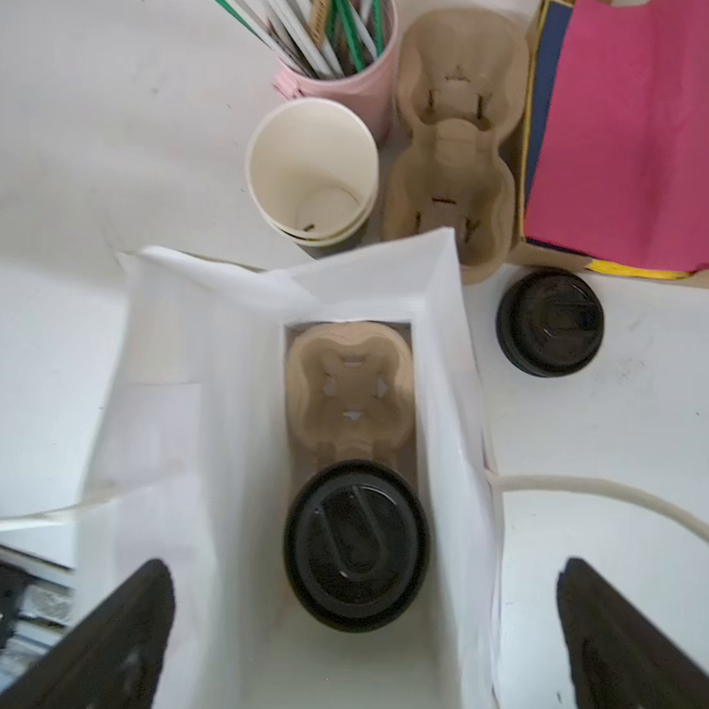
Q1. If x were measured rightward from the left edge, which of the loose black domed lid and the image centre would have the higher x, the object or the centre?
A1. The object

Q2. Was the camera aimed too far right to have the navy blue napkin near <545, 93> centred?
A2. No

